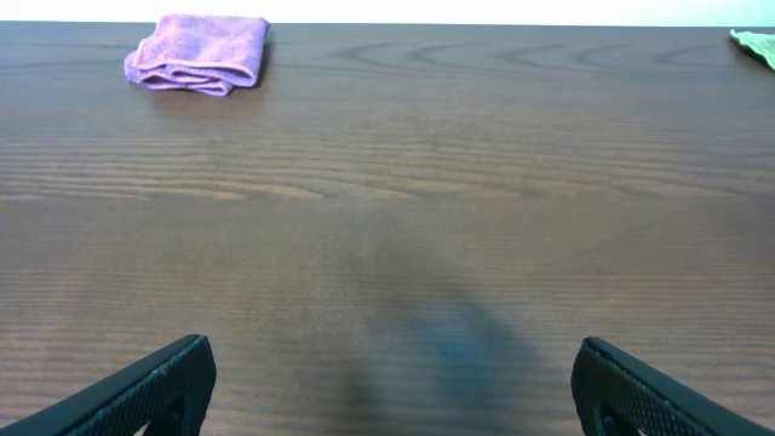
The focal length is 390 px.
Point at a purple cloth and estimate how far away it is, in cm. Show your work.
Pixel: (197, 55)
Endpoints: (135, 51), (261, 57)
Size in the image = √((261 − 135)² + (57 − 51)²) = 126 px
Real size ≈ 12.7 cm
Depth = focal length × real size / size in the image = 390 × 12.7 / 126 = 39.3 cm
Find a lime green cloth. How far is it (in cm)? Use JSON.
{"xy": [757, 41], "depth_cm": 49.8}
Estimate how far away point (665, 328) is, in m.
0.239
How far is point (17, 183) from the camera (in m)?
0.316
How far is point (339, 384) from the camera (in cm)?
21.4
